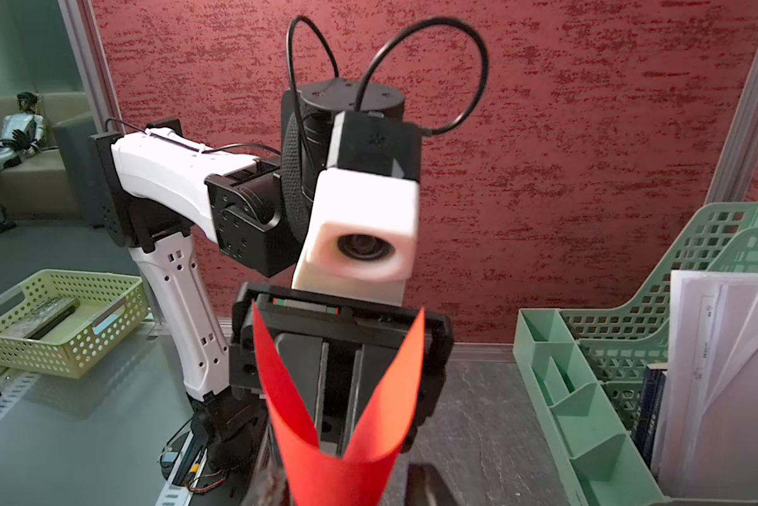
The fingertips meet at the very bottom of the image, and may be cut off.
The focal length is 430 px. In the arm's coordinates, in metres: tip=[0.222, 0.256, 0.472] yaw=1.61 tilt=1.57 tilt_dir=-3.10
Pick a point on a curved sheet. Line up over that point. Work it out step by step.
Curved sheet: pixel (337, 500)
Spot straight below the gripper: below the picture
Gap right in the picture ≈ -0.001 m
Gap up in the picture ≈ -0.015 m (measured in the arm's xy plane; from this camera angle, the point appears above the landing spot)
Picture right, in the arm's axes = (cos(yaw), sin(yaw)) = (cos(1.61), sin(1.61)) = (-0.039, 0.999)
Picture up, in the arm's axes = (-sin(yaw), cos(yaw)) = (-0.999, -0.039)
Move = gap right * picture right + gap up * picture up = -0.001 * (-0.039, 0.999) + (-0.015) * (-0.999, -0.039) = (0.015, 0.000) m
New position = tip + move = (0.222, 0.256) + (0.015, 0.000) = (0.237, 0.256) m
Distance to move = sqrt(0.015^2 + 0.000^2) = 0.015 m
Already lined up (within 0.02 m)? 0.015 < 0.02, so yes
